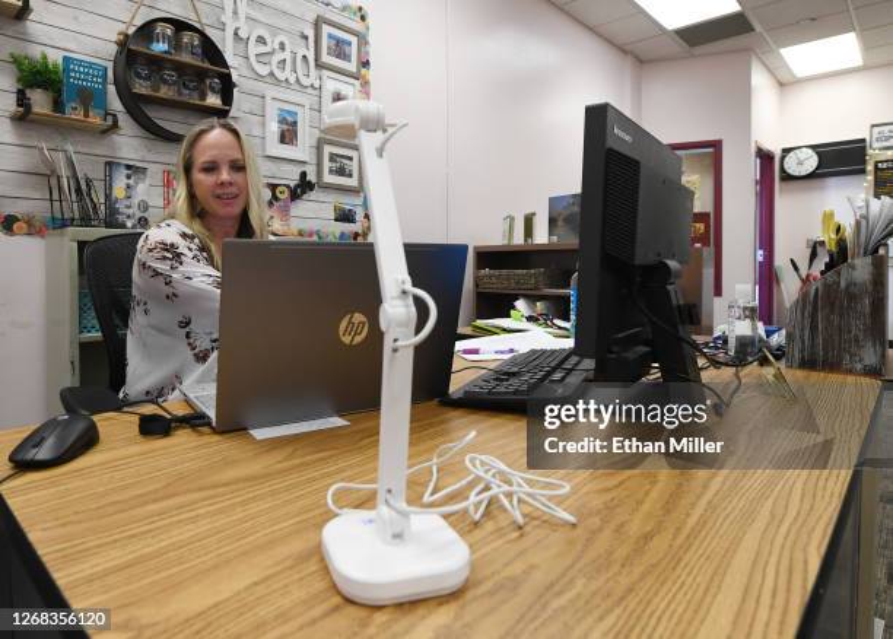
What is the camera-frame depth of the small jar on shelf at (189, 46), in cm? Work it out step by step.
Edge pixels: (189, 31), (189, 59)
Actual size parallel to the image plane ≈ 10.2 cm
Size in pixels = 59 - 31 = 28 px
Focal length ≈ 590 px
Depth = focal length * actual size / size in pixels = 590 * 10.2 / 28 = 214.9 cm
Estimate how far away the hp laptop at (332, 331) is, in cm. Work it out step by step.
Edge pixels: (220, 336), (457, 336)
Actual size parallel to the image plane ≈ 31.7 cm
Size in pixels = 457 - 220 = 237 px
Depth = focal length * actual size / size in pixels = 590 * 31.7 / 237 = 78.9 cm
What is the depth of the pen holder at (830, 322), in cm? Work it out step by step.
Edge pixels: (859, 258), (858, 374)
Actual size parallel to the image plane ≈ 23.6 cm
Size in pixels = sqrt((859 - 858)^2 + (374 - 258)^2) = 116 px
Depth = focal length * actual size / size in pixels = 590 * 23.6 / 116 = 120.0 cm
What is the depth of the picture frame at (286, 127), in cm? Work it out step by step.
Edge pixels: (285, 96), (285, 159)
Actual size parallel to the image plane ≈ 26.5 cm
Size in pixels = 159 - 96 = 63 px
Depth = focal length * actual size / size in pixels = 590 * 26.5 / 63 = 248.2 cm
